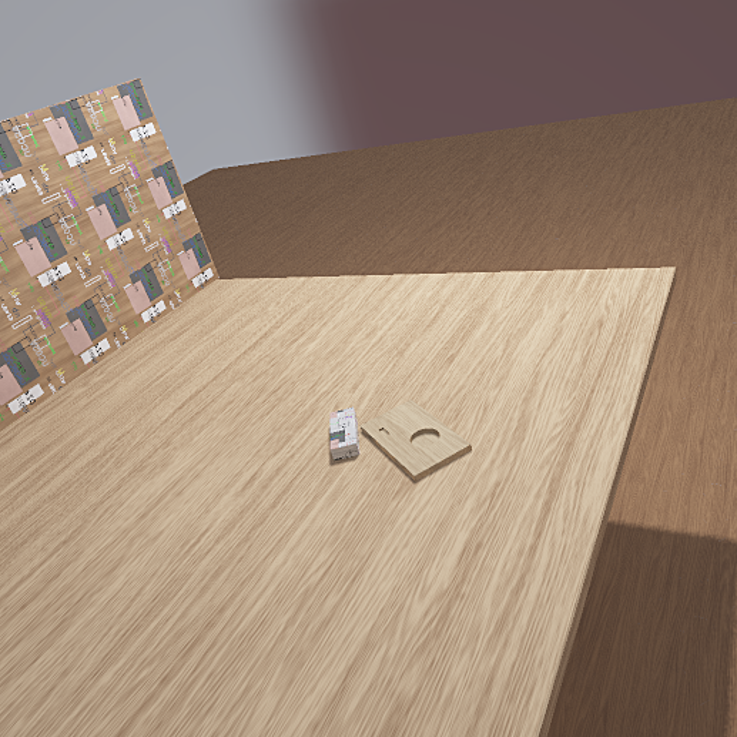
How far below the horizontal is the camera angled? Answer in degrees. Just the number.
29
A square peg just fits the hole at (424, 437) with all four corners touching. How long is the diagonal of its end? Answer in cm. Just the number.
4.3
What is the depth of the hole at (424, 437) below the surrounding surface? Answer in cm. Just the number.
0.8
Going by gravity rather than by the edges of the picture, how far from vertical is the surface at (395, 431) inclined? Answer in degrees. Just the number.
89
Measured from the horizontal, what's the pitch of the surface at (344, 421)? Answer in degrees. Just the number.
0
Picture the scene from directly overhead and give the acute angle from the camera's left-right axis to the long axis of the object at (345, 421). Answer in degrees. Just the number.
86
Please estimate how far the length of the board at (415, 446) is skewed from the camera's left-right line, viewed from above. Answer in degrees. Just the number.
62
